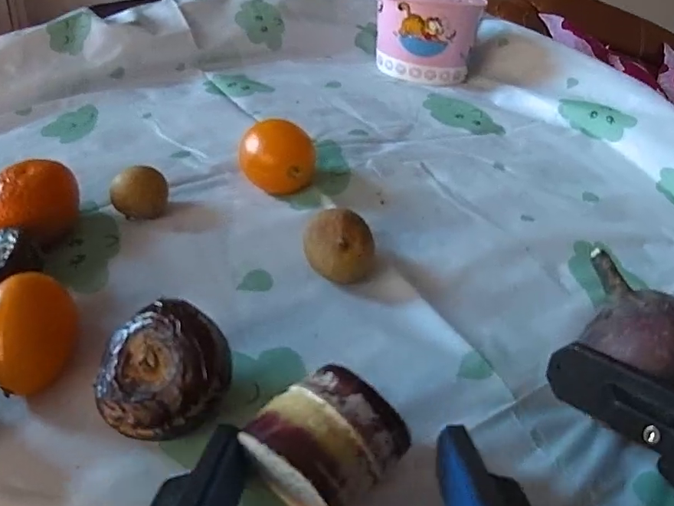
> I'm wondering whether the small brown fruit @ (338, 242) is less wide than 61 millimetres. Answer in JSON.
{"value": true}
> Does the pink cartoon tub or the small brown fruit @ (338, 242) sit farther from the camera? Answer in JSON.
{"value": "pink cartoon tub"}
